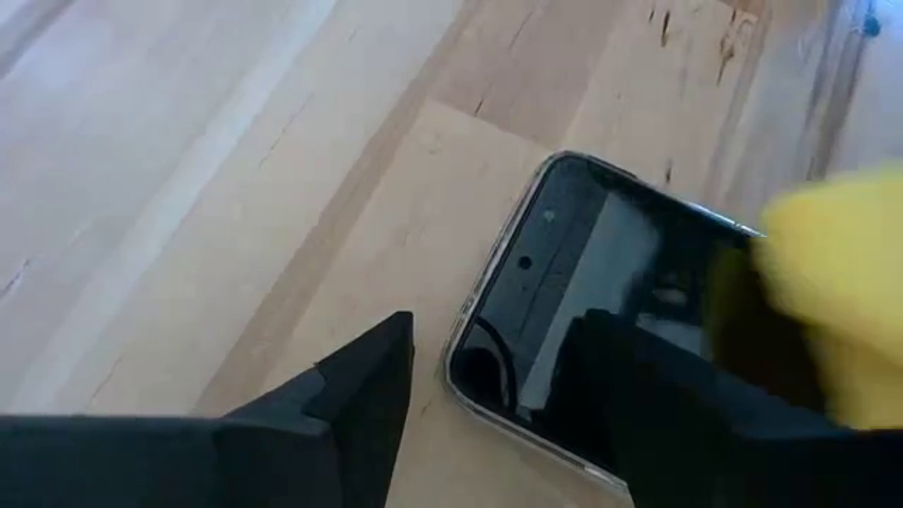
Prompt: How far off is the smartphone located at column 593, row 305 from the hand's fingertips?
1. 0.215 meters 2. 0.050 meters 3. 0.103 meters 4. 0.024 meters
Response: 4

